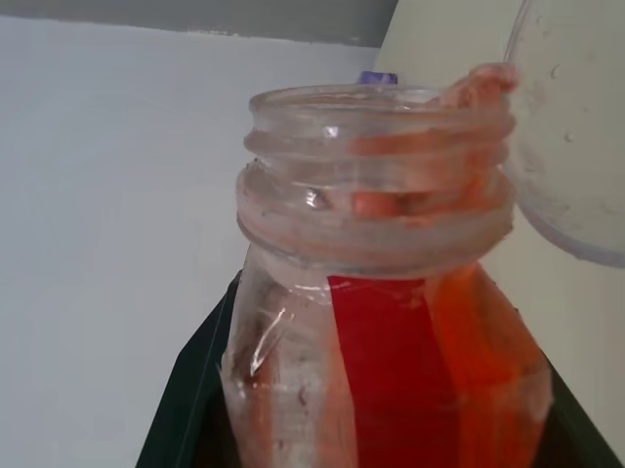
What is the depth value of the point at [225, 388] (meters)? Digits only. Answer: 0.064
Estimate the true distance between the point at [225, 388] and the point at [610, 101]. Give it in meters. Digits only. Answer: 0.292
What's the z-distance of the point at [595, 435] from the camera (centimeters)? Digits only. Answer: 6.6
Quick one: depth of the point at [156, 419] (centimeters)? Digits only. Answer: 6.3
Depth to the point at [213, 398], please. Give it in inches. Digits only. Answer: 2.5
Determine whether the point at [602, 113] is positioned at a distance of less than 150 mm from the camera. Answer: No
